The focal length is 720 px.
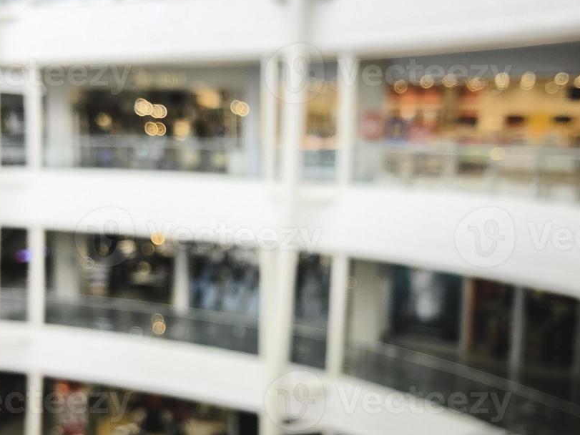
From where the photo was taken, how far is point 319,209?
9.59 m

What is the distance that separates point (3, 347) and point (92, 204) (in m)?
2.72

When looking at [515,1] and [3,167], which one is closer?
[515,1]

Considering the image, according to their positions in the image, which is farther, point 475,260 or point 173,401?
point 173,401

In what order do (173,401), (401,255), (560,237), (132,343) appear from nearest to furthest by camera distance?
(560,237) → (401,255) → (132,343) → (173,401)

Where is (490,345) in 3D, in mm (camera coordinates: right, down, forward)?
(3220, 2059, 11512)

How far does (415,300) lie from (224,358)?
347 cm

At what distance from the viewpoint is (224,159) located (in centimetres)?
1045

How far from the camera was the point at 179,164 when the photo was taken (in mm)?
10820

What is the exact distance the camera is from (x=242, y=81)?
12.5m

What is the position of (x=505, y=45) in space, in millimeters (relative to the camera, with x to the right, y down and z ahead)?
(2407, -1916, 8235)

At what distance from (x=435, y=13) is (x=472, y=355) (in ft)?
18.6

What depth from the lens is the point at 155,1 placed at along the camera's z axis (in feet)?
33.2

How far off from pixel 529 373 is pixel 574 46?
4.83 m

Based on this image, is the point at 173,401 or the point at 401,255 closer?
the point at 401,255

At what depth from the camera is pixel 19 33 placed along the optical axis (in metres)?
10.7

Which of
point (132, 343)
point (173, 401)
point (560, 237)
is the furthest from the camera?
point (173, 401)

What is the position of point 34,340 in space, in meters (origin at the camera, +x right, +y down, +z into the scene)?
(-3.98, 1.91, 11.16)

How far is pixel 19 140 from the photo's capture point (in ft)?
40.1

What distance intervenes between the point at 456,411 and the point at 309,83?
560cm

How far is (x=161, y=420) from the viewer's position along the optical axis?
521 inches

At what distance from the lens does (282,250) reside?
922 cm

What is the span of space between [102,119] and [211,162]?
13.9 feet
